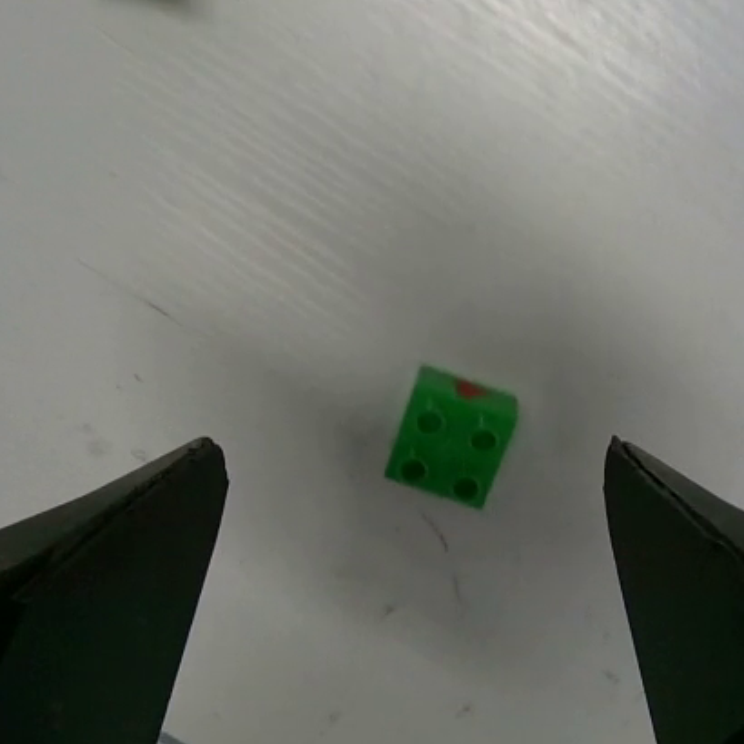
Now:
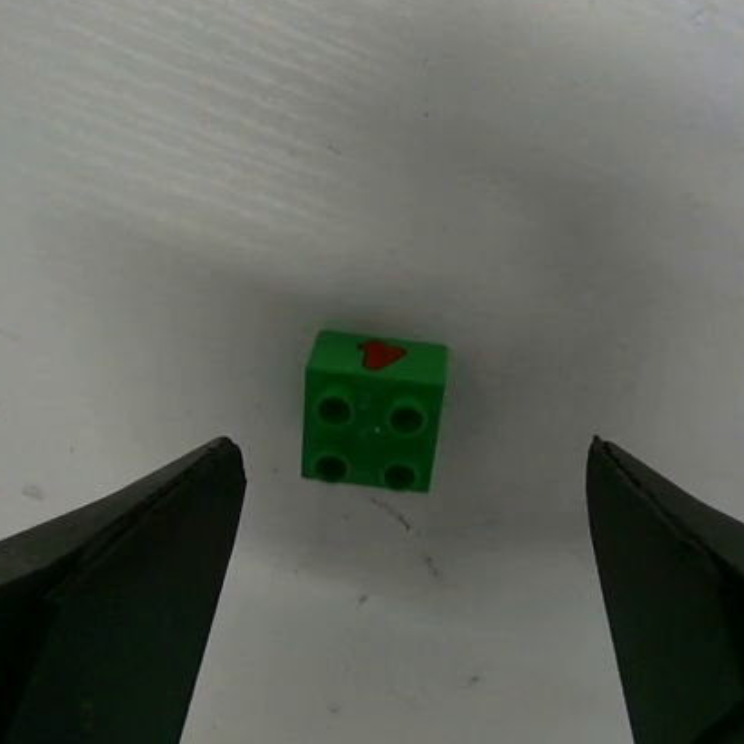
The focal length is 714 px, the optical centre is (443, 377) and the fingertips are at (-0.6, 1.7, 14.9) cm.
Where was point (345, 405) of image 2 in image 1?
[438, 419]
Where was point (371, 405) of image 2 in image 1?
[458, 424]
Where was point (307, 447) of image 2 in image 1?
[397, 449]
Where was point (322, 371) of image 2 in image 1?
[427, 390]
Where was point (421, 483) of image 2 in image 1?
[479, 499]
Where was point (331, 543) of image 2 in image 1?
[377, 550]
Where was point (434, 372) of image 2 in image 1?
[508, 410]
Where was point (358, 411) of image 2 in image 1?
[447, 426]
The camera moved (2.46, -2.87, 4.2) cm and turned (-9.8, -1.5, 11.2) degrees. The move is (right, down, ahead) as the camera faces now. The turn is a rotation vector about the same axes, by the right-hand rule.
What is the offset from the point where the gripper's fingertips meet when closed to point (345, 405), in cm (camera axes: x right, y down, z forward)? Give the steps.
Match in image 1: (438, 419)
Lens distortion: small
Without the rotation = (438, 419) rotated by (9.8, 1.5, -11.2) degrees = (453, 296)
Parallax in y = 296 − 405 = -109 px
Pixels from centre = 296 − 377 = -81 px
Depth = (focal length × move down − pixels from centre × move ahead) ÷ parallax = (714 × (-2.87) − (-81) × 4.2) ÷ (-109) = (-2049.18 − (-340.2)) ÷ (-109) = -1708.98 ÷ (-109) = 15.7 cm
Right of the camera = (x − centre x) × depth ÷ focal length = (345 − 443) × 15.7 ÷ 714 = -2.2 cm
Down from the camera = (y − centre y) × depth ÷ focal length = (405 − 377) × 15.7 ÷ 714 = 0.6 cm
Offset = (right, down, depth) − fingertips = (-2.2, 0.6, 15.7) − (-0.6, 1.7, 14.9) = (-1.6, -1.1, 0.8) cm
Between the fingers? maybe
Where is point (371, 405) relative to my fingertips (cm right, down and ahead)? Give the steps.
Match in image 1: (458, 424)
Lens distortion: small
Without the rotation = (458, 424) rotated by (9.8, 1.5, -11.2) degrees = (474, 297)
Parallax in y = 297 − 405 = -108 px
Pixels from centre = 297 − 377 = -80 px
Depth = (focal length × move down − pixels from centre × move ahead) ÷ parallax = (714 × (-2.87) − (-80) × 4.2) ÷ (-108) = (-2049.18 − (-336)) ÷ (-108) = -1713.18 ÷ (-108) = 15.9 cm
Right of the camera = (x − centre x) × depth ÷ focal length = (371 − 443) × 15.9 ÷ 714 = -1.6 cm
Down from the camera = (y − centre y) × depth ÷ focal length = (405 − 377) × 15.9 ÷ 714 = 0.6 cm
Offset = (right, down, depth) − fingertips = (-1.6, 0.6, 15.9) − (-0.6, 1.7, 14.9) = (-1.0, -1.1, 1.0) cm
Between the fingers? maybe
